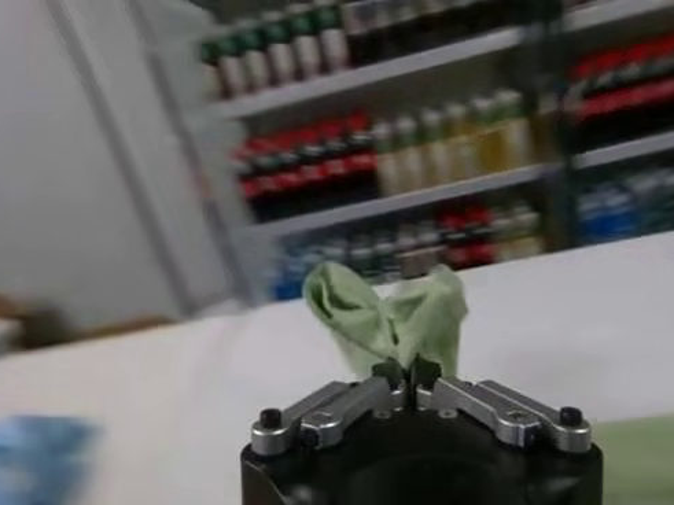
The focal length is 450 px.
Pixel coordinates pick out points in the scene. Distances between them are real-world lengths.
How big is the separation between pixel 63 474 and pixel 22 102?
1871mm

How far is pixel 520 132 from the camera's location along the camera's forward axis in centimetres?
120.9

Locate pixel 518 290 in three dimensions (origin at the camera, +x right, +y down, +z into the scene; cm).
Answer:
(23.0, 4.8, 55.2)

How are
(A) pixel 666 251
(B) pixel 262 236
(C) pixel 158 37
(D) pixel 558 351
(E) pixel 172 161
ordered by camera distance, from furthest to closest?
1. (E) pixel 172 161
2. (B) pixel 262 236
3. (C) pixel 158 37
4. (A) pixel 666 251
5. (D) pixel 558 351

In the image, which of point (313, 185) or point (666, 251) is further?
point (313, 185)

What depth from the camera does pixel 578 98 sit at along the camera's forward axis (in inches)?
45.74

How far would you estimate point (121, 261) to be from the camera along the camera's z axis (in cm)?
212.5

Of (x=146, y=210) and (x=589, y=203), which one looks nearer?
(x=589, y=203)

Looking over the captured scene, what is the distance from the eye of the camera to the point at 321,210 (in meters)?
1.336

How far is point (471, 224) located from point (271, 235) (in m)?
0.604

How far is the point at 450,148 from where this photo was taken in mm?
1248

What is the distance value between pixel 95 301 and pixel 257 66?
5.029ft

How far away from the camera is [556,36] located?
3.343 feet

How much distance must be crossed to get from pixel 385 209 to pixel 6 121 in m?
1.618

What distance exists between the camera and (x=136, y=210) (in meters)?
2.009

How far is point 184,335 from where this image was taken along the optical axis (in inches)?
27.47

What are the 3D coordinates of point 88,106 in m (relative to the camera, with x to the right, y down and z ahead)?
(-0.960, -0.567, 1.847)
